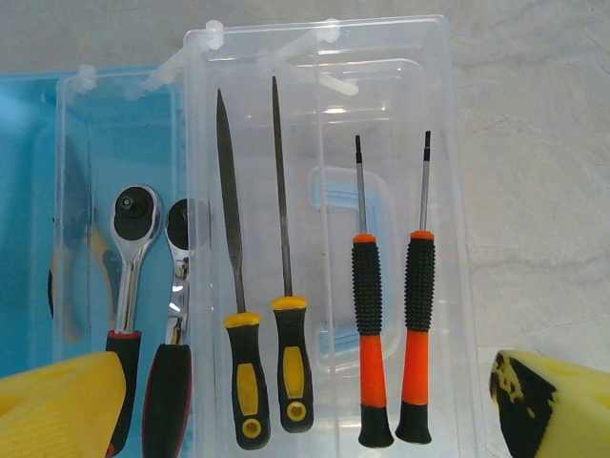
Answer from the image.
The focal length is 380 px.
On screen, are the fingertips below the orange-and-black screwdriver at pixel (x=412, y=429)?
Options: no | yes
no
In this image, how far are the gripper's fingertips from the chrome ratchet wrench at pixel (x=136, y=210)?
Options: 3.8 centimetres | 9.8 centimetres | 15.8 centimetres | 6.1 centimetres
15.8 centimetres
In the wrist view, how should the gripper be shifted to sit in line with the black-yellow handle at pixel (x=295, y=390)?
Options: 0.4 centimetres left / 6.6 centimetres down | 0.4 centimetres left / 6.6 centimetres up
0.4 centimetres left / 6.6 centimetres down
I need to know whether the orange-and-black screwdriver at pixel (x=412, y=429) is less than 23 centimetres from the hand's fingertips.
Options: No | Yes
Yes
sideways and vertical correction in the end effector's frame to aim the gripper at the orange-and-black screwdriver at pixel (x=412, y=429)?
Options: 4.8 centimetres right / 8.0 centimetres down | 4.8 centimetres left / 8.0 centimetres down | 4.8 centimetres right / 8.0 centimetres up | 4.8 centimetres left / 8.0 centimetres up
4.8 centimetres right / 8.0 centimetres down
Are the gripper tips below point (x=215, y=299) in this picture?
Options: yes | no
yes
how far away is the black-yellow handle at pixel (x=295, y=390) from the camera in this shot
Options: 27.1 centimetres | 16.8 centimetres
16.8 centimetres
